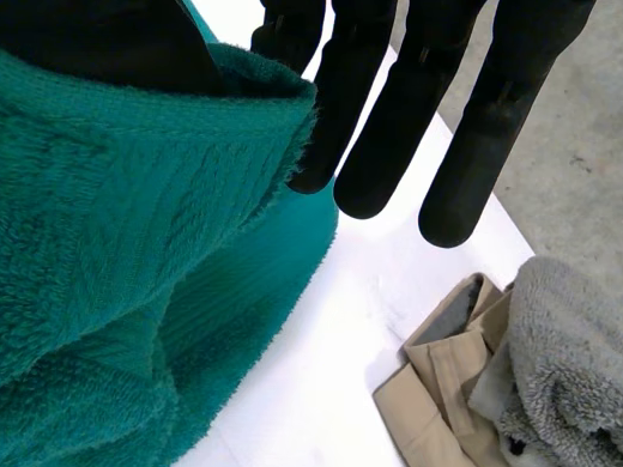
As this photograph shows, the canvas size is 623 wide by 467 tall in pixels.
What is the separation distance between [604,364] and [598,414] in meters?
0.03

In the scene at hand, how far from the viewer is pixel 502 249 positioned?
55.2cm

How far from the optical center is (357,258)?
34.6 centimetres

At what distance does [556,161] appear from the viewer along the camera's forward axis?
0.59m

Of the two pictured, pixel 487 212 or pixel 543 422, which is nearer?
pixel 543 422

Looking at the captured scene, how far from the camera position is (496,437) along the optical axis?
0.26 m

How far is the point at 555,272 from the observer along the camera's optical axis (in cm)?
34.3

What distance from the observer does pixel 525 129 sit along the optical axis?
599mm

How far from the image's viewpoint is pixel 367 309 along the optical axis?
322 millimetres

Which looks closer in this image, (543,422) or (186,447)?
(186,447)

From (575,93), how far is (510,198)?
0.482ft

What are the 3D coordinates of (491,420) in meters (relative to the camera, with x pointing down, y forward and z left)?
(0.102, 0.258, -0.098)

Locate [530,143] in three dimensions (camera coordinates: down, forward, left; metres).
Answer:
(-0.115, 0.601, -0.277)

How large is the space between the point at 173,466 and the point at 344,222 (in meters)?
0.22

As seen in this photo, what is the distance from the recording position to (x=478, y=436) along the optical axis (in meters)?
0.27

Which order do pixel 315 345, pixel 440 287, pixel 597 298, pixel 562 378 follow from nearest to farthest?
pixel 562 378 → pixel 315 345 → pixel 597 298 → pixel 440 287

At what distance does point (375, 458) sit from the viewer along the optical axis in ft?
0.83

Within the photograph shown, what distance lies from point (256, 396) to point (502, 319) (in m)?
0.21

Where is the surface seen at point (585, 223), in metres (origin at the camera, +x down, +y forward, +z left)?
(-0.013, 0.596, -0.343)

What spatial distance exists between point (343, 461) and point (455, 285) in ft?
0.74

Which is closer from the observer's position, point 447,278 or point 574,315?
point 574,315

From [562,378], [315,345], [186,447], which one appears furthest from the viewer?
[315,345]

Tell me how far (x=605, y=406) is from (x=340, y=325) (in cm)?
14.3
